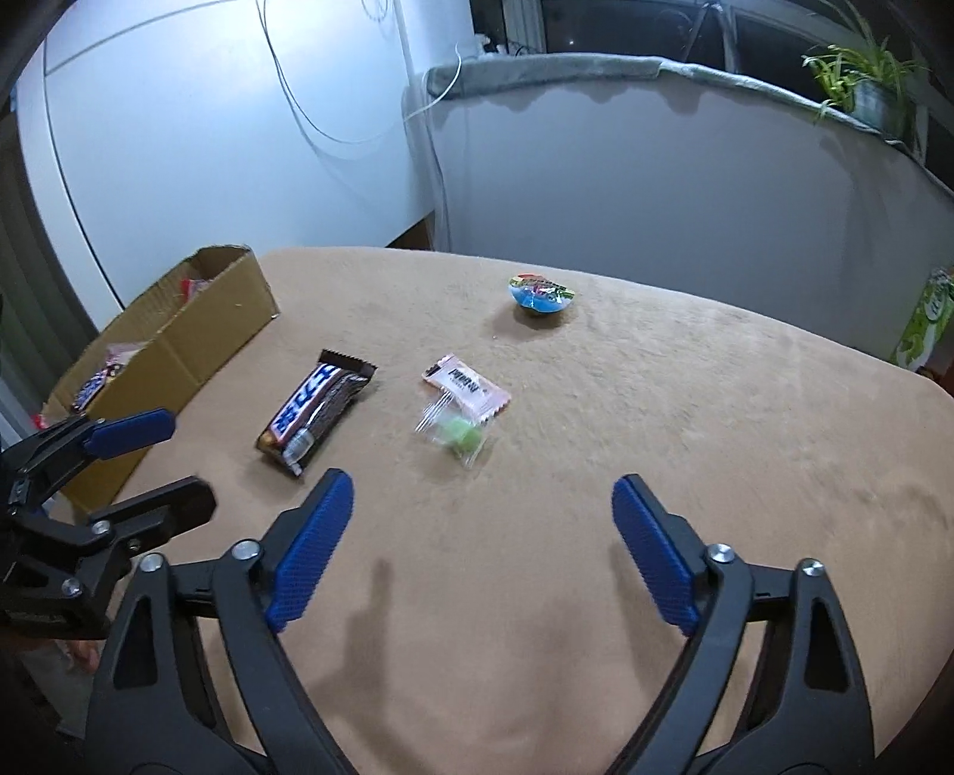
Query: Answer down or up: on screen, which way is the green candy from the small round blue snack?
Result: Down.
Query: how far and which way, in camera directions (left/right, up/down, forward/back), is the pink-white packet located at [468, 382] from the green candy located at [457, 439]?
Result: Right 0.5 cm / up 2.6 cm / forward 2.5 cm.
